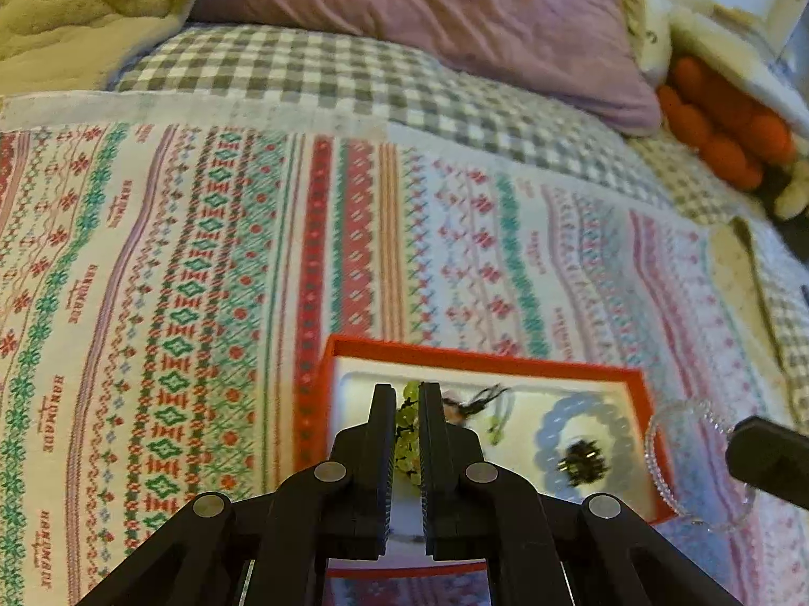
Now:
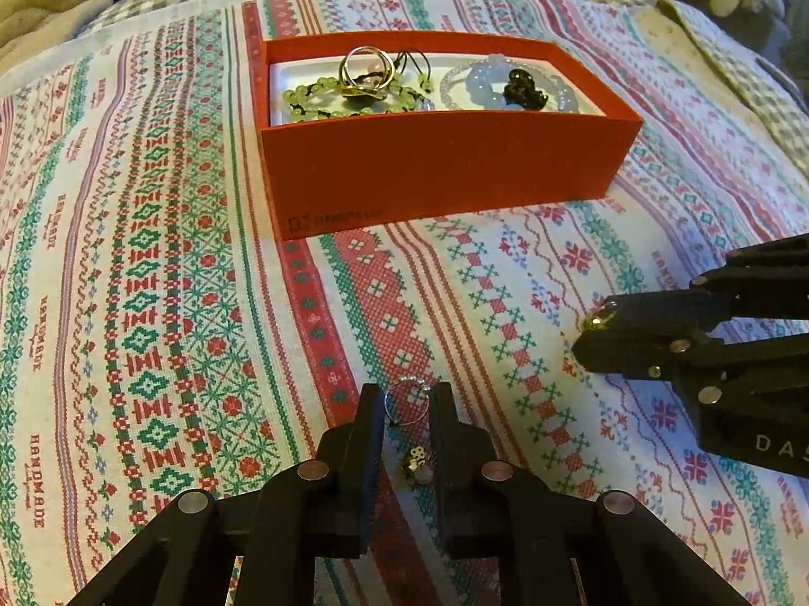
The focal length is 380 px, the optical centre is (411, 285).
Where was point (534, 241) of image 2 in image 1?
hidden
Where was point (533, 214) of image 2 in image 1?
hidden
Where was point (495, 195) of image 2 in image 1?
hidden
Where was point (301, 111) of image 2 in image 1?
hidden
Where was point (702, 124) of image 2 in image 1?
[735, 403]
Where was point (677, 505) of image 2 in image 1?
out of view
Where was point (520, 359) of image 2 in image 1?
out of view
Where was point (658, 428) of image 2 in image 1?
out of view
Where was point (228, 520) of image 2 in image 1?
on the gripper
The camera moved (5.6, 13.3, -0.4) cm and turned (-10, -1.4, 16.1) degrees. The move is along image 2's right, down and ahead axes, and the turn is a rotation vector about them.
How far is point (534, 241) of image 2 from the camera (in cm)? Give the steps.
Match in image 1: hidden, so can't triangulate
Depth: about 17.4 cm
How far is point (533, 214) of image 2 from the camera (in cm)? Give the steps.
Match in image 1: hidden, so can't triangulate
Depth: about 18.4 cm
